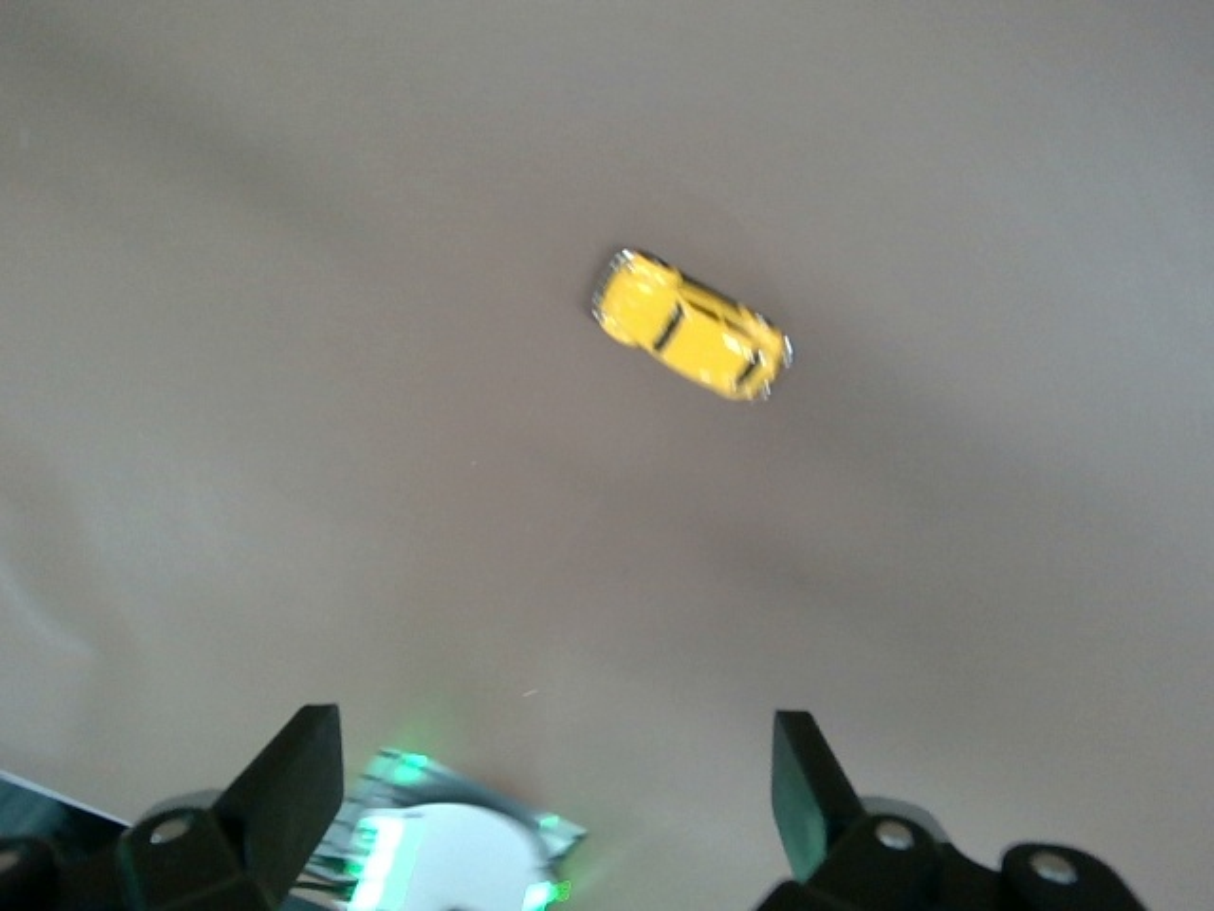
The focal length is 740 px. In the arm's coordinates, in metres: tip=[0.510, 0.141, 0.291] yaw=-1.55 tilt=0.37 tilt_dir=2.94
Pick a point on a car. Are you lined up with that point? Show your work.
Car: at (689, 323)
Where the gripper would land: (626, 340)
Gap right in the image ≈ 0.033 m
Gap up in the image ≈ 0.013 m
Image right, in the arm's axes = (cos(yaw), sin(yaw)) = (cos(-1.55), sin(-1.55)) = (0.021, -1.000)
Image up, in the arm's axes = (-sin(yaw), cos(yaw)) = (1.000, 0.021)
Move = gap right × image right + gap up × image up = 0.033 × (0.021, -1.000) + 0.013 × (1.000, 0.021) = (0.014, -0.033) m
Goal = tip + move = (0.510, 0.141) + (0.014, -0.033) = (0.524, 0.108) m
Distance to move = √(0.014² + (-0.033)²) = 0.036 m
Lined up (within 0.02 m)? 0.036 ≥ 0.02, so no
